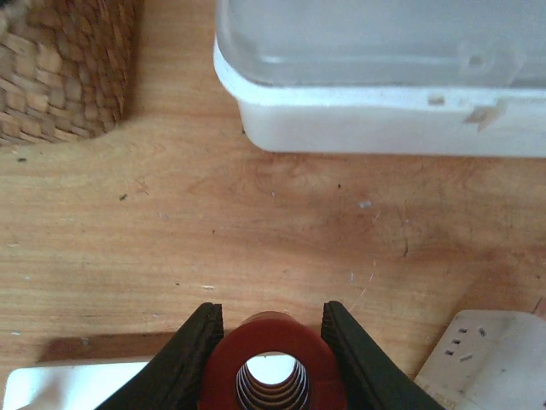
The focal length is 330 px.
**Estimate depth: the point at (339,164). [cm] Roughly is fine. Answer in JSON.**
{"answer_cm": 20}

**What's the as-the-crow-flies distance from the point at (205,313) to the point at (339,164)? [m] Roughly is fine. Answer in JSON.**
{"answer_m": 0.14}

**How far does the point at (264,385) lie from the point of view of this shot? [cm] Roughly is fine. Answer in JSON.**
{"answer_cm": 10}

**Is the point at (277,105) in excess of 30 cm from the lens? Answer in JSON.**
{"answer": false}

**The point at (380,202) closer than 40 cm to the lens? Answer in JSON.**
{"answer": true}

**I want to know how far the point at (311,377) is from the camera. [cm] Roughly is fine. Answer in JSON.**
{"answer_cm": 8}

